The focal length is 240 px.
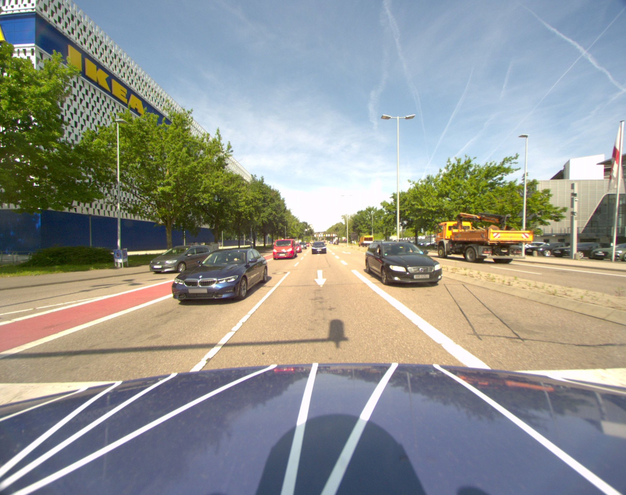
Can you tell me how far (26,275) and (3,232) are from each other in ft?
65.8

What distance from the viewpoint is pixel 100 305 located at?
7.07 m

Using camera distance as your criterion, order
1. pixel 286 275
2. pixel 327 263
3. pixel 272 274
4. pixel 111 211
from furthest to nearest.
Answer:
pixel 111 211 > pixel 327 263 > pixel 272 274 > pixel 286 275

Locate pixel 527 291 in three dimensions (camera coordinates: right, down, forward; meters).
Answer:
(5.70, 1.17, 6.17)

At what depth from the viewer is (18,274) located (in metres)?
13.0

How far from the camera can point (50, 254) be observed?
1668 centimetres

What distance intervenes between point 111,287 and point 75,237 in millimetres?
25683

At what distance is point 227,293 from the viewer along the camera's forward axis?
19.8 feet

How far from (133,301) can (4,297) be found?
5.83 m

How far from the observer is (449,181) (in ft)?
100

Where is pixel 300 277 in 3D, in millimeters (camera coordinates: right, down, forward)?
(-554, 1440, 11426)

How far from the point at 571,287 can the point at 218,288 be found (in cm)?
1118

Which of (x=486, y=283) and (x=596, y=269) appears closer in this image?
(x=486, y=283)

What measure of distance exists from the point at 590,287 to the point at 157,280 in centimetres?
1763

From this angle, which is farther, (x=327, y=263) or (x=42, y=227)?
(x=42, y=227)

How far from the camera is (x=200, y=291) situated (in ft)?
19.5

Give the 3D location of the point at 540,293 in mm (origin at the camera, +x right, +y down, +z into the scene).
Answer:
(5863, 1168, 5973)

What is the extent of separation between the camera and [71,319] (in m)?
5.79

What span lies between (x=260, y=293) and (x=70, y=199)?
15404 millimetres

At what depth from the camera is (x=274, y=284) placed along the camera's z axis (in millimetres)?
9676

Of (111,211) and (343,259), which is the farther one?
(111,211)

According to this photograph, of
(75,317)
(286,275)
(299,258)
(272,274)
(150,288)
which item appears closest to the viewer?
(75,317)

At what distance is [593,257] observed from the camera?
17.3 metres
